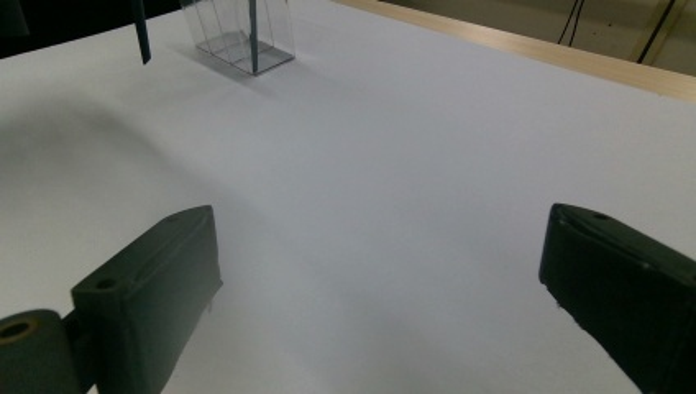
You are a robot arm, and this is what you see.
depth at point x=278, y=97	33 cm.
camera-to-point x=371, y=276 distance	19 cm.
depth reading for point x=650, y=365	7 cm.
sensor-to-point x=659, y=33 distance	110 cm.
